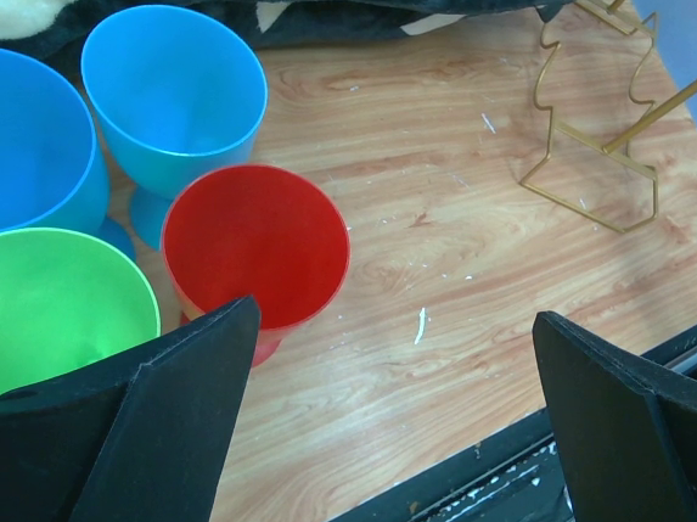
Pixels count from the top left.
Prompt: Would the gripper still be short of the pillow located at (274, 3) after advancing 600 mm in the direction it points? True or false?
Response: false

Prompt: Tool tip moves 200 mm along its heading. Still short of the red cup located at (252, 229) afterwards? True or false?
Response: false

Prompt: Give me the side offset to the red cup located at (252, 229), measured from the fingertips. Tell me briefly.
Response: Estimate: 83 mm to the left.

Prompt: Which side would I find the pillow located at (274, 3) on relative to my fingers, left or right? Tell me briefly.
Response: Left for the pillow located at (274, 3).

